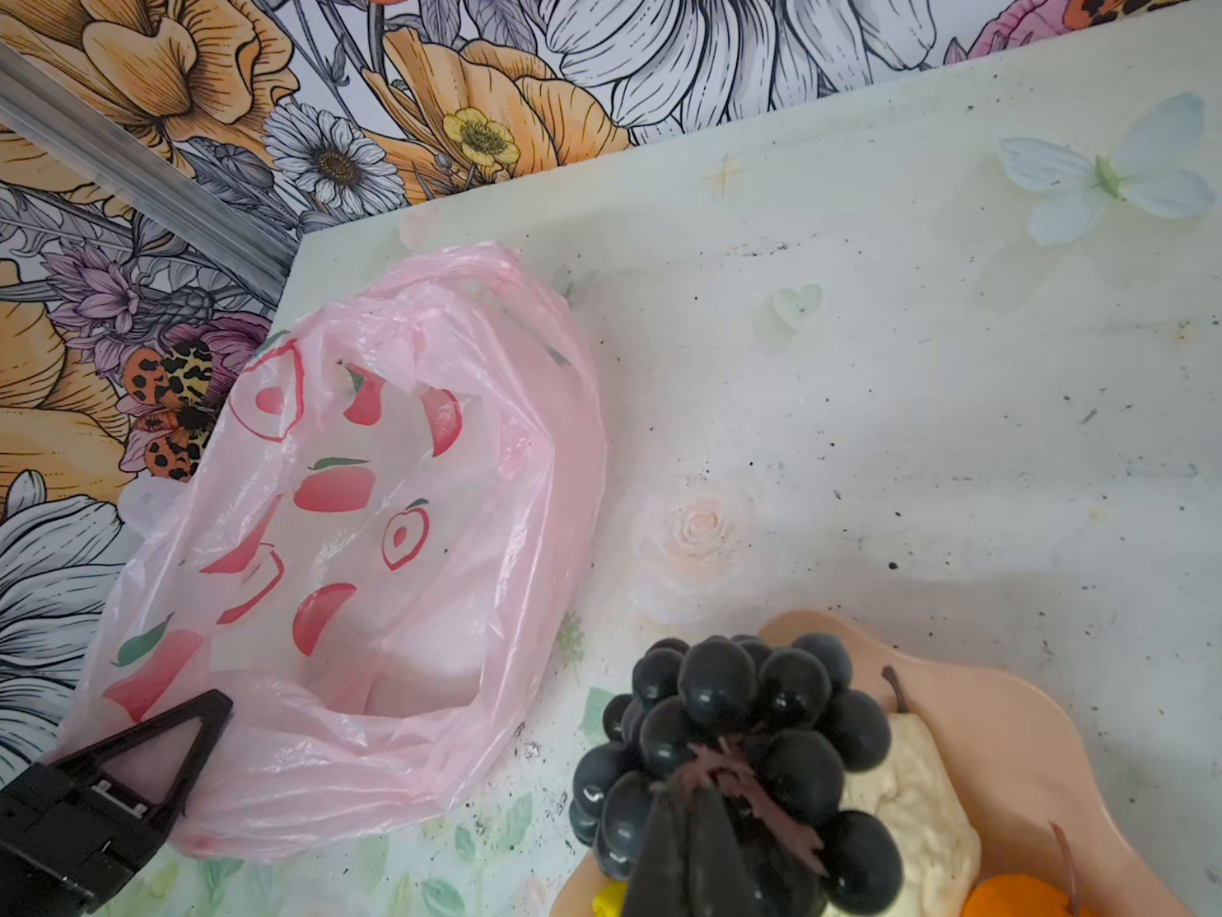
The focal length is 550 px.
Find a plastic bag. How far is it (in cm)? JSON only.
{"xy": [389, 505], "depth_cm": 46.7}
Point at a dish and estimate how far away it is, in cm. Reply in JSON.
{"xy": [1015, 746], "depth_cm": 22.2}
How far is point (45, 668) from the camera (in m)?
0.501
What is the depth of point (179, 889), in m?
0.430
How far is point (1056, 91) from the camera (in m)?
0.355
